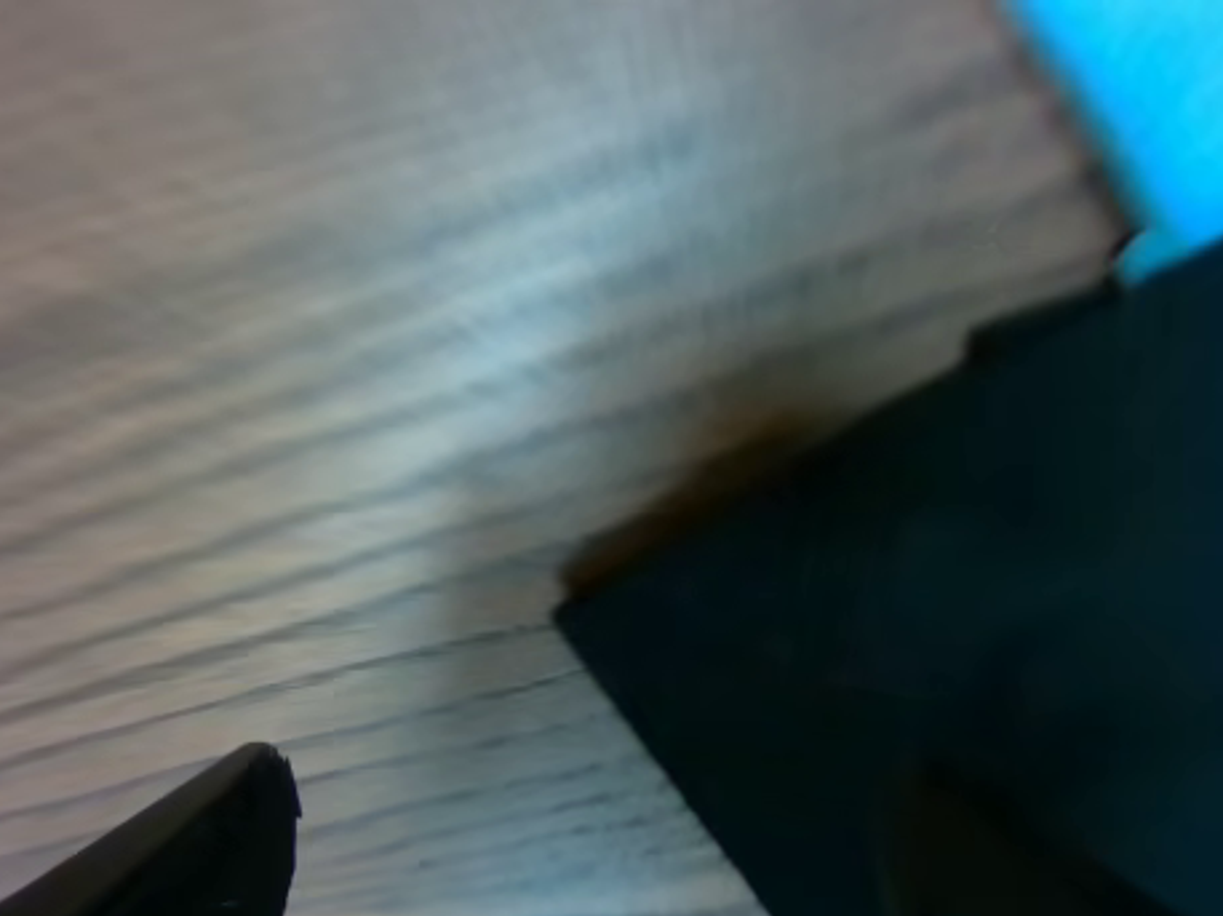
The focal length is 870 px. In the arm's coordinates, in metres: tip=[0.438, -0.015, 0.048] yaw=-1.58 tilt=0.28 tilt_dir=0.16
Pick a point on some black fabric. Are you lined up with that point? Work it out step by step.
Black fabric: pixel (1080, 591)
Spot straight below the gripper: (597, 643)
Offset right in the image ≈ 0.075 m
Offset up in the image ≈ 0.012 m
Image right, in the arm's axes = (cos(yaw), sin(yaw)) = (cos(-1.58), sin(-1.58)) = (-0.009, -1.000)
Image up, in the arm's axes = (-sin(yaw), cos(yaw)) = (1.000, -0.009)
Move = offset right × image right + offset up × image up = 0.075 × (-0.009, -1.000) + 0.012 × (1.000, -0.009) = (0.011, -0.075) m
New position = tip + move = (0.438, -0.015) + (0.011, -0.075) = (0.449, -0.090) m
Distance to move = √(0.011² + (-0.075)²) = 0.076 m
Lined up (within 0.02 m)? 0.076 ≥ 0.02, so no
